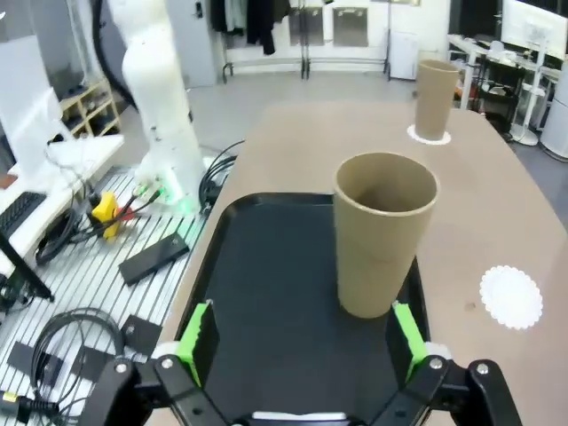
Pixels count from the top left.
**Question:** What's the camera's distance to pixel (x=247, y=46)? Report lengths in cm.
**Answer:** Approx. 361.9 cm

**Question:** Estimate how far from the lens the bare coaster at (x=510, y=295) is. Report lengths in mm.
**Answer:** Approx. 320 mm

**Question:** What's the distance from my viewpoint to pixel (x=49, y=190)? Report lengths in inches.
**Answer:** Approx. 29.7 in

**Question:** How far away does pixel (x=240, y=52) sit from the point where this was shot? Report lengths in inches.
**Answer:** Approx. 145.1 in

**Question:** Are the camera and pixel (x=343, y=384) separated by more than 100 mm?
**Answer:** Yes

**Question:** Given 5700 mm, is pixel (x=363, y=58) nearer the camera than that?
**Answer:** Yes

